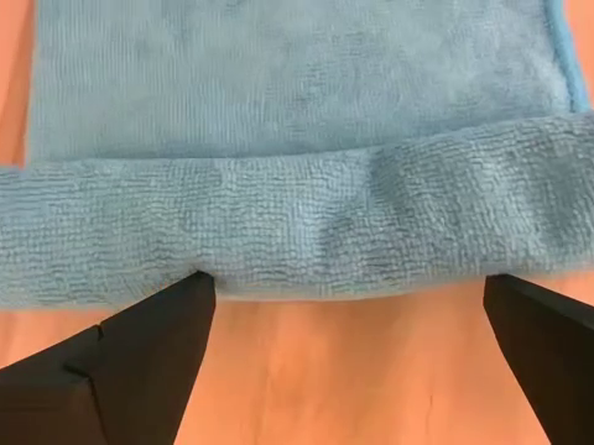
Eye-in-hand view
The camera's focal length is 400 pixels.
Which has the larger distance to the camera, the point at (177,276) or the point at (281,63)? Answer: The point at (281,63)
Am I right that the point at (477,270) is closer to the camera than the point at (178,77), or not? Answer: Yes
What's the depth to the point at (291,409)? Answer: 12.4 cm
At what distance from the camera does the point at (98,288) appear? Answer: 11.3 cm
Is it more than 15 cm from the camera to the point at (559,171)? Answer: No
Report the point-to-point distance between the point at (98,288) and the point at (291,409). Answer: 6.7 cm
